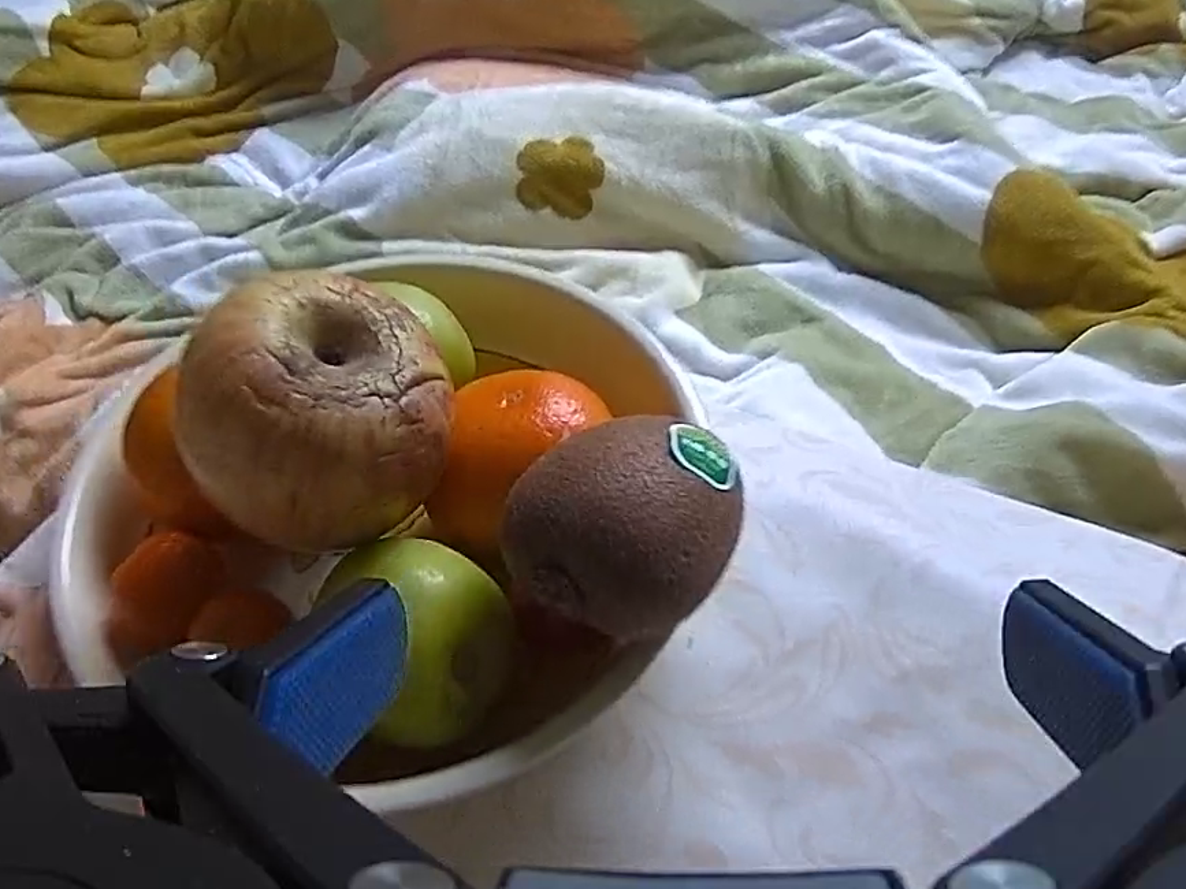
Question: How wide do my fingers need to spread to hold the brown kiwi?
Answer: Around 5.0cm, I'd say.

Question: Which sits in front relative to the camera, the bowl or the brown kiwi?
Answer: The brown kiwi, I think.

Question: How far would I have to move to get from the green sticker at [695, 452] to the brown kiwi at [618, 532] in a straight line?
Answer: About 2.6cm, straight-line.

